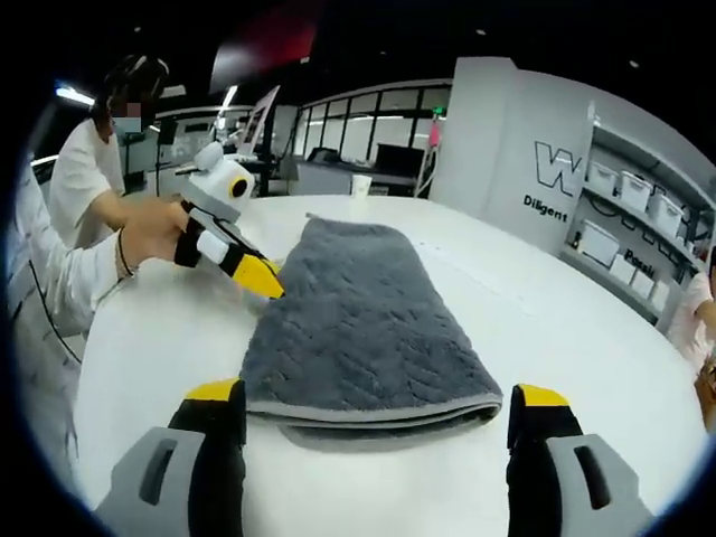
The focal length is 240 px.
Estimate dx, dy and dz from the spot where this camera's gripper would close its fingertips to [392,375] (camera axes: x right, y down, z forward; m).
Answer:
(0.003, 0.014, 0.030)

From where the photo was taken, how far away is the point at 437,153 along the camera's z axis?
2376mm

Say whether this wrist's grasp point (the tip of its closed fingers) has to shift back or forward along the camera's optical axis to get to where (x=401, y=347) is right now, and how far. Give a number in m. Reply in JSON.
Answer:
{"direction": "forward", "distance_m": 0.054}

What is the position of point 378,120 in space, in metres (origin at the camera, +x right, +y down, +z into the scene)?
(0.131, -2.960, 3.708)

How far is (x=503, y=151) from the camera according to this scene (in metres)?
2.011

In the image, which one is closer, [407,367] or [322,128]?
[407,367]

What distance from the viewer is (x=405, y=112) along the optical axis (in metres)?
3.276

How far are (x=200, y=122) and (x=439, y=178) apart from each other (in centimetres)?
596.9

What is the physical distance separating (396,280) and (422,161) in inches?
109.09

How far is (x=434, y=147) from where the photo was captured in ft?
7.651

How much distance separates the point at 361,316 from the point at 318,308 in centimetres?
4.0

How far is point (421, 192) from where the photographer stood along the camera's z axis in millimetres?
2679

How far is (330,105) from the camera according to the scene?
4471mm

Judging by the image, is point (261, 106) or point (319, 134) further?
point (319, 134)

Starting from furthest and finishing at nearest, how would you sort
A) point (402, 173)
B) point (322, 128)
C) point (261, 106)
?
point (322, 128) → point (402, 173) → point (261, 106)

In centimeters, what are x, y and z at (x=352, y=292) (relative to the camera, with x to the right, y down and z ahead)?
(-1.9, 1.4, 23.6)

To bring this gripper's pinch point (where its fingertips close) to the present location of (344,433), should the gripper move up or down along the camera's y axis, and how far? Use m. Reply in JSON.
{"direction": "down", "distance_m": 0.052}

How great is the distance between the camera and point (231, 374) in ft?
0.515

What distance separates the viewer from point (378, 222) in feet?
2.028

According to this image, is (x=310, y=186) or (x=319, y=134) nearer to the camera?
(x=310, y=186)

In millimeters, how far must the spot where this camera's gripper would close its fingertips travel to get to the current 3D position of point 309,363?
62

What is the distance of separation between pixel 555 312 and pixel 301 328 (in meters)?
0.438

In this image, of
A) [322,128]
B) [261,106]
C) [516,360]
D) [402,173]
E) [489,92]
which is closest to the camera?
[516,360]

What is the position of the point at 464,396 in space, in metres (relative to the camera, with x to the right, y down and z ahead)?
(0.064, 0.082, 0.140)

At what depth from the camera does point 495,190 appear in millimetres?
2234

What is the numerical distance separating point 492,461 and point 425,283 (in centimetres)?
20.5

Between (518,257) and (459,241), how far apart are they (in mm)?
199
